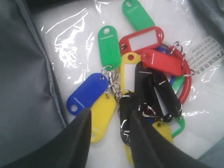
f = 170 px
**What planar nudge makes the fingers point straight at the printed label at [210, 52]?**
I'd say 10.3 centimetres to the right and 3.2 centimetres up.

